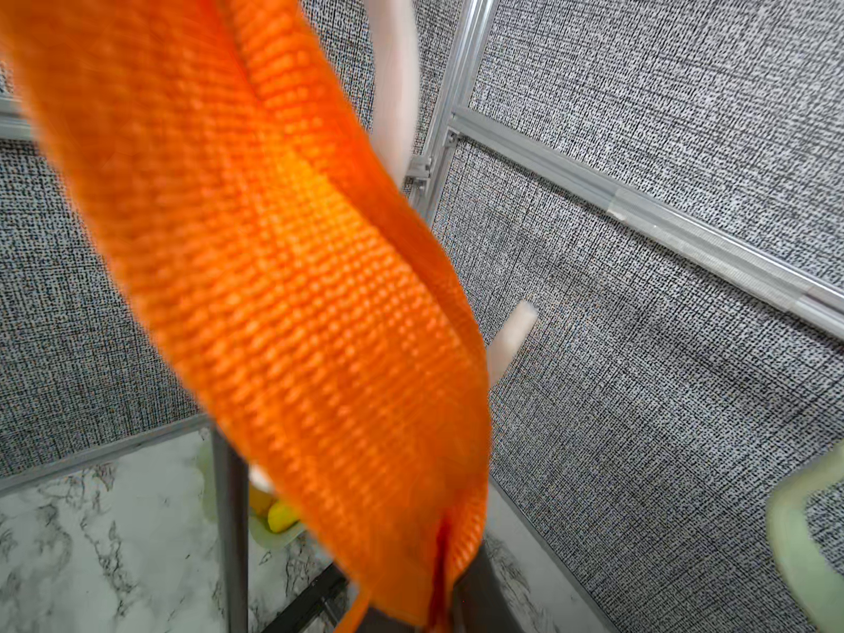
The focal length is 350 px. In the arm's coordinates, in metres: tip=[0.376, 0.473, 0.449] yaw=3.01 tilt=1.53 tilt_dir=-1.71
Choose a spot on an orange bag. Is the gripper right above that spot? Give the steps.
Orange bag: at (282, 271)
Going straight down, the gripper lands: below the picture
Gap right in the picture ≈ -0.043 m
Gap up in the picture ≈ -0.012 m (measured parallel to the ground, though from here the point appears above the landing spot)
Picture right, in the arm's axes = (cos(yaw), sin(yaw)) = (cos(3.01), sin(3.01)) = (-0.991, 0.131)
Picture up, in the arm's axes = (-sin(yaw), cos(yaw)) = (-0.131, -0.991)
Move = gap right × picture right + gap up × picture up = -0.043 × (-0.991, 0.131) + (-0.012) × (-0.131, -0.991) = (0.044, 0.006) m
Goal = tip + move = (0.376, 0.473) + (0.044, 0.006) = (0.420, 0.479) m
Length of the move = √(0.044² + 0.006²) = 0.044 m
Lined up (within 0.02 m)? 0.044 ≥ 0.02, so no
